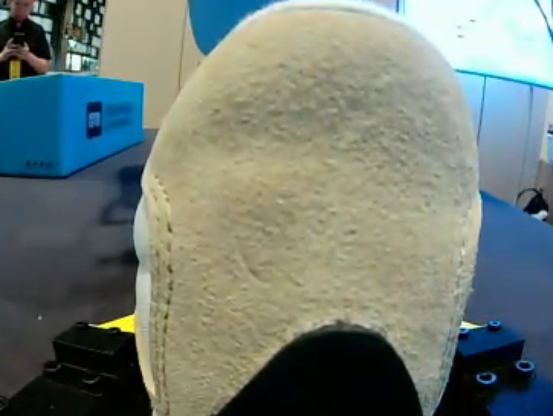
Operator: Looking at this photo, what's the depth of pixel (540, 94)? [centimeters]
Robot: The depth is 194.6 cm.
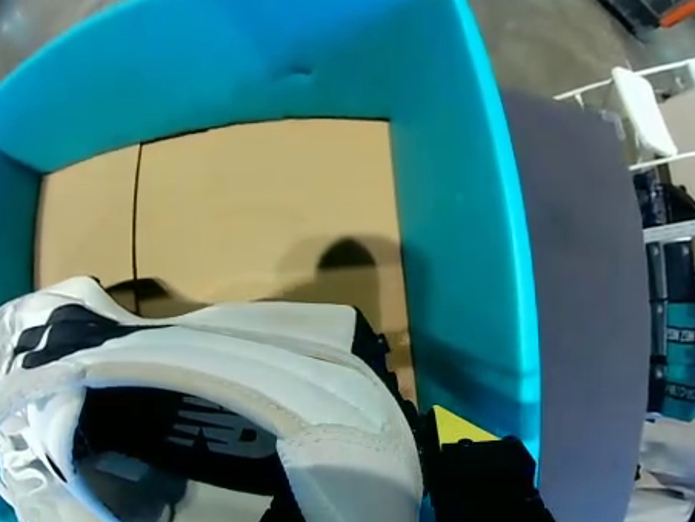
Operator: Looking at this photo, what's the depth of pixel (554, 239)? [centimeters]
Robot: The depth is 25.6 cm.
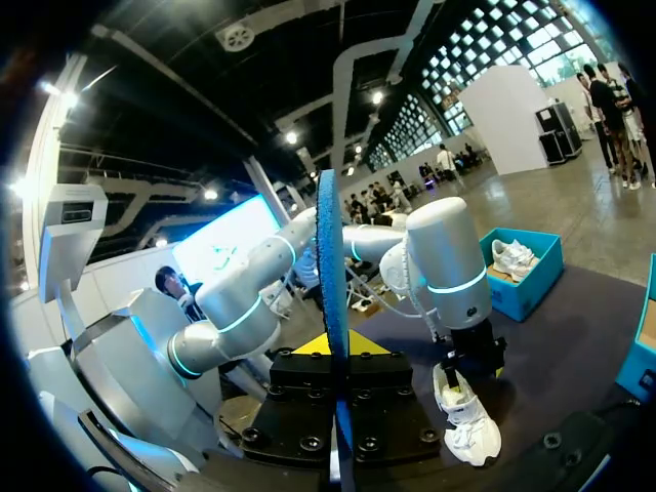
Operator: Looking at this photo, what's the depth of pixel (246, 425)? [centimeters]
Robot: The depth is 153.6 cm.
